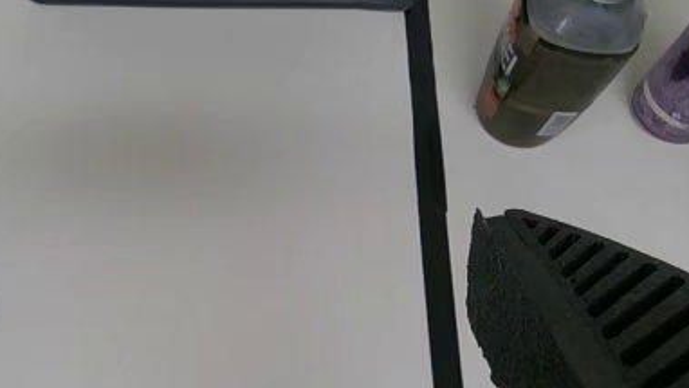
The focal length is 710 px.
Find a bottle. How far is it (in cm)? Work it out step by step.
Pixel: (574, 26)
Edge pixels: (515, 4), (626, 60)
Apparent size = sqrt((626 - 515)**2 + (60 - 4)**2) = 124 px
Real size ~ 6.8 cm
Depth = focal length * real size / apparent size = 710 * 6.8 / 124 = 38.9 cm
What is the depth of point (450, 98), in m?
0.514
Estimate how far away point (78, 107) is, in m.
0.504
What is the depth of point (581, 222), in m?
0.476
